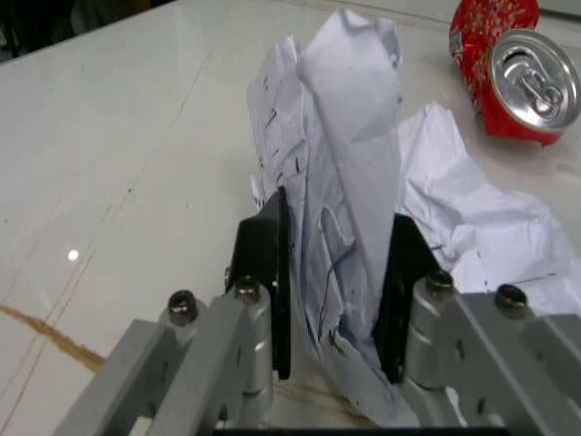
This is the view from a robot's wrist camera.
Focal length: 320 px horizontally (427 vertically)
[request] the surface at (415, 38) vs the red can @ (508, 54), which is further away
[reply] The surface at (415, 38) is further away.
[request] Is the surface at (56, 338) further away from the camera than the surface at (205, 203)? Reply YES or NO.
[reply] NO.
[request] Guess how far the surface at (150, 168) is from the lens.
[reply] It's about 178 mm away.
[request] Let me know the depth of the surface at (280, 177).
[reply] The camera is 134 mm from the surface at (280, 177).
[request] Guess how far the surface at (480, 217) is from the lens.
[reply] Looks like 146 mm.
